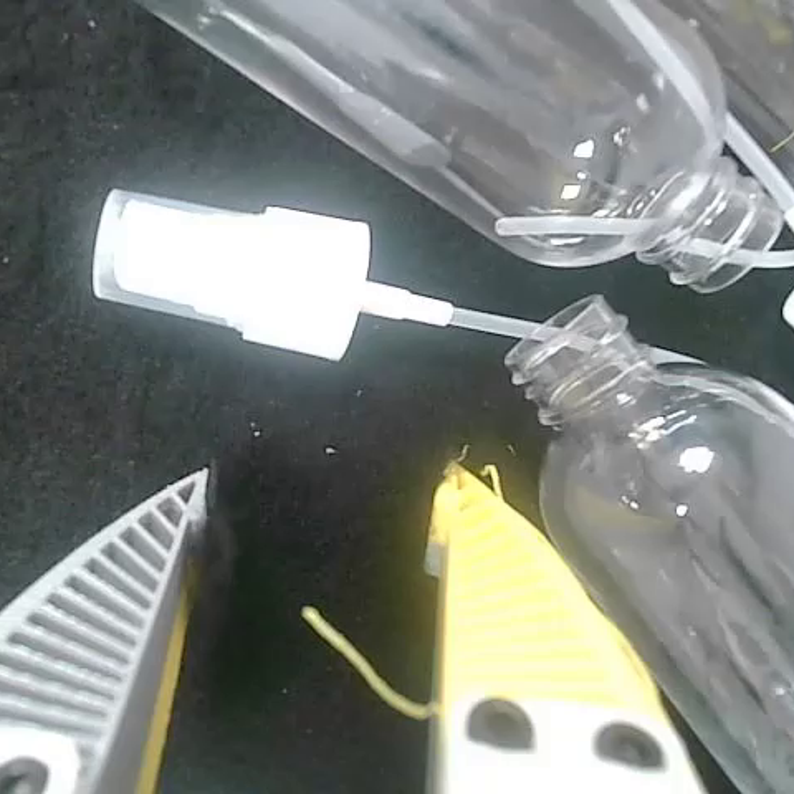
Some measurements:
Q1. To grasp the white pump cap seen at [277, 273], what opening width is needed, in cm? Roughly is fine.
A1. 2 cm

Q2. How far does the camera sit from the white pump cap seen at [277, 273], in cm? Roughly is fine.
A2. 14 cm

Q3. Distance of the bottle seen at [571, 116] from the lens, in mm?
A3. 128 mm

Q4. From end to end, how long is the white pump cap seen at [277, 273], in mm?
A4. 50 mm

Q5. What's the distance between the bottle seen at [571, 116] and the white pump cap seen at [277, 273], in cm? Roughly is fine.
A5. 6 cm

